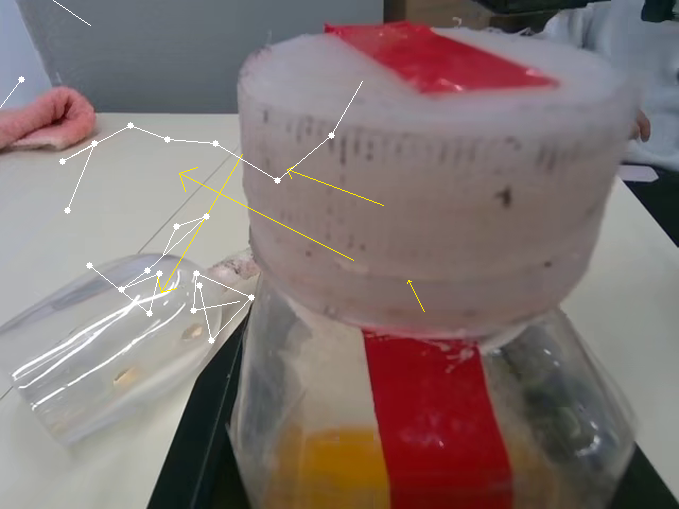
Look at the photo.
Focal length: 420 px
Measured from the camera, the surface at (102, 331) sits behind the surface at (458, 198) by 0.090 m.
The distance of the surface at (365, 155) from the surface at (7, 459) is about 0.218 m.
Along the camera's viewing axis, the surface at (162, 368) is 0.193 m out.
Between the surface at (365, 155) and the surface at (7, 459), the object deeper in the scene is the surface at (7, 459).
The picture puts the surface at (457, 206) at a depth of 0.089 m.
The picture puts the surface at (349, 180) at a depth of 0.083 m.
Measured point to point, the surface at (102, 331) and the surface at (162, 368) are 0.032 m apart.
